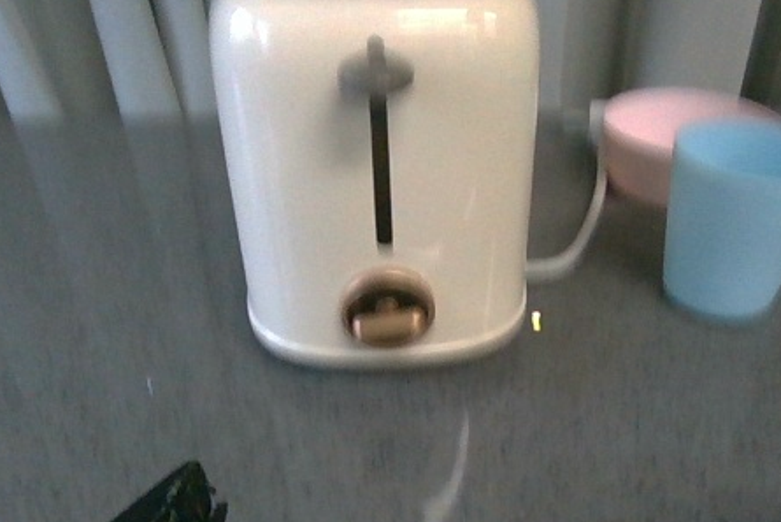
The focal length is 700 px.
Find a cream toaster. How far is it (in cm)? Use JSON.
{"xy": [376, 83], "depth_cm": 21.1}
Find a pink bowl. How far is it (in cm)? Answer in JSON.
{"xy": [629, 111], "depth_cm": 49.1}
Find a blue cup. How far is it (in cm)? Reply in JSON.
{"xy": [734, 203], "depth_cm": 31.1}
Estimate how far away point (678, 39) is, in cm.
57.3
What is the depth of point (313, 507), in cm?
26.0
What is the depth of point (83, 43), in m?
0.572
